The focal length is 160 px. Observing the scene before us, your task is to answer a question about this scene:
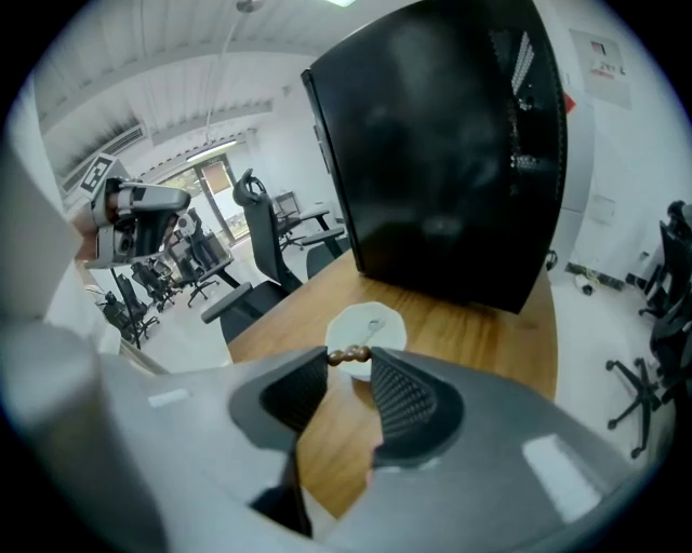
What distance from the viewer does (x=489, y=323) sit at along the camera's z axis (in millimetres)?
231

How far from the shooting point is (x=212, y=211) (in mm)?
3675

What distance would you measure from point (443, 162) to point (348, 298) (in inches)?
12.75

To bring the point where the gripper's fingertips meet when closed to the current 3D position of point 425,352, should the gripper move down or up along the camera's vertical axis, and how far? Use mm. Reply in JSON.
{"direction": "down", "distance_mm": 83}

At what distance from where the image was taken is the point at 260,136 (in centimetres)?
307.0

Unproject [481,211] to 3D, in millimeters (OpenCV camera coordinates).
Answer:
(174, -76, 169)

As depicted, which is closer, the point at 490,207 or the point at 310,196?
the point at 490,207

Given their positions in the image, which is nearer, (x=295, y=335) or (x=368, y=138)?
(x=368, y=138)

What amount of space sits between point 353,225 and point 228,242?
543.2 centimetres

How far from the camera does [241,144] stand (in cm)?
333.3

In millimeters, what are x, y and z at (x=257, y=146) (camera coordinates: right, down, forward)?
(-2400, -3288, 3367)

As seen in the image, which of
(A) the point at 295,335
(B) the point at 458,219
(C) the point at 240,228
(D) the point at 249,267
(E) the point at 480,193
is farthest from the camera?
(C) the point at 240,228

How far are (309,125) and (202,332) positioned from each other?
3499mm

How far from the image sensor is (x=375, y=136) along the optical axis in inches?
7.83

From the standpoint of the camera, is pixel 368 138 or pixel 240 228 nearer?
pixel 368 138

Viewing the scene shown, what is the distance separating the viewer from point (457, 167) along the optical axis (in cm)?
15.9

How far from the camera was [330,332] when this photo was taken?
0.22 metres

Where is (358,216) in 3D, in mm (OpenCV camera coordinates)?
(21, -110, 324)

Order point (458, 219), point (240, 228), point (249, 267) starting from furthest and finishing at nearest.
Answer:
point (240, 228) → point (249, 267) → point (458, 219)

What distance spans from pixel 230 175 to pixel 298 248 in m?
3.45

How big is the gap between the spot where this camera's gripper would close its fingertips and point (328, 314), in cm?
25.9

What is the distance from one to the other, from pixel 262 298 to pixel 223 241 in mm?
4642

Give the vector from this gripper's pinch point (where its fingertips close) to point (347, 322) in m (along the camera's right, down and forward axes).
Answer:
(0.006, 0.026, 0.129)

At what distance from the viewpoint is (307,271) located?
3.632 feet

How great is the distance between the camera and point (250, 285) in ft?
2.00

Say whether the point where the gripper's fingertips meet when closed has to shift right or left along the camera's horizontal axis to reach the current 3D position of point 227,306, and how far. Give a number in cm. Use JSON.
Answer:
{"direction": "left", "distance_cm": 45.2}

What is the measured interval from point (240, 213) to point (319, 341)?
541.7cm
